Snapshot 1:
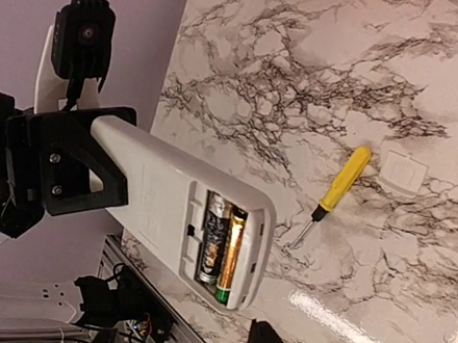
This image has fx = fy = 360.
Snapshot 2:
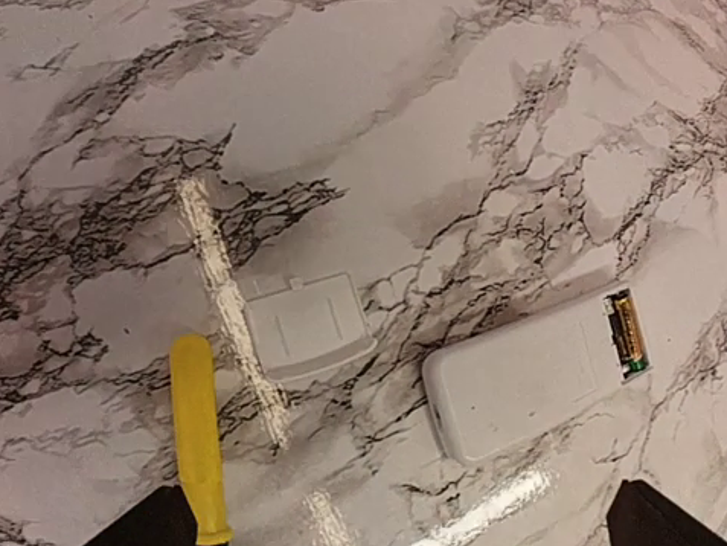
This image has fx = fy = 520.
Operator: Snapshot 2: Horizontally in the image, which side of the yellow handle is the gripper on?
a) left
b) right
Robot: b
